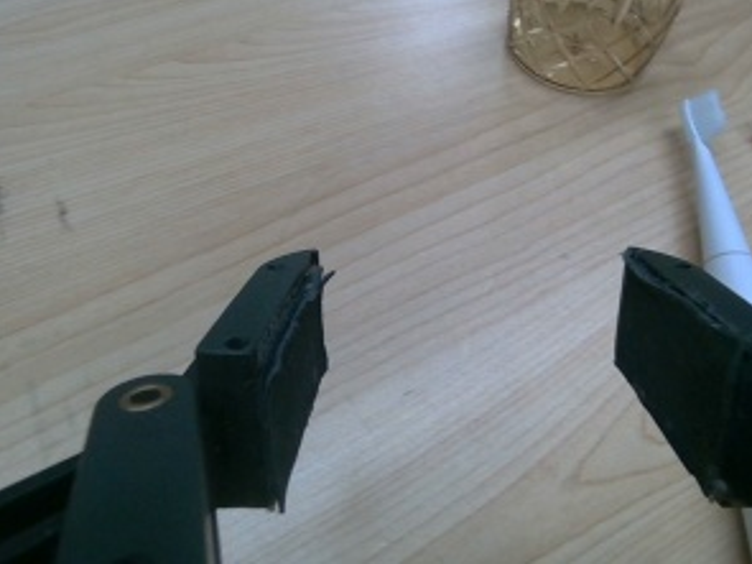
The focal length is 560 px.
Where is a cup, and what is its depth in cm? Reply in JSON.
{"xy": [602, 16], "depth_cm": 22.5}
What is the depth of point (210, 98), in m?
0.24
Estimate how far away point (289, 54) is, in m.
0.26
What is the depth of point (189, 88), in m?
0.24
